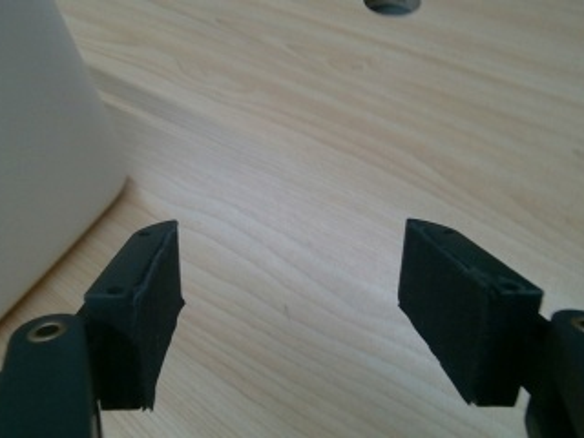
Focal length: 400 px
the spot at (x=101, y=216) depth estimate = 245 millimeters.
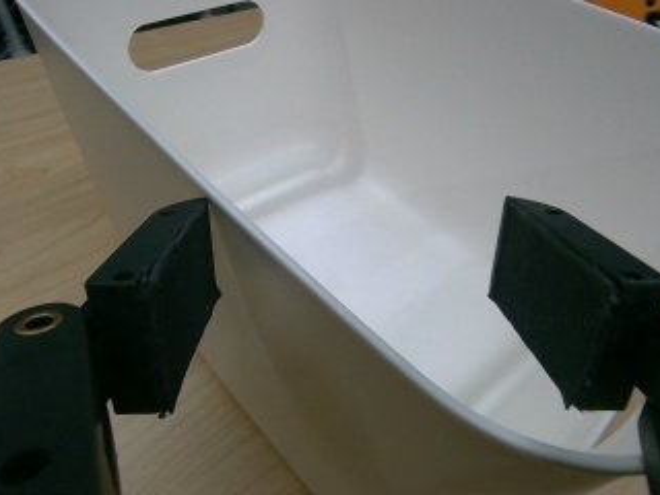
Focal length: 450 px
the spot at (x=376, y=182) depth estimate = 310 millimeters.
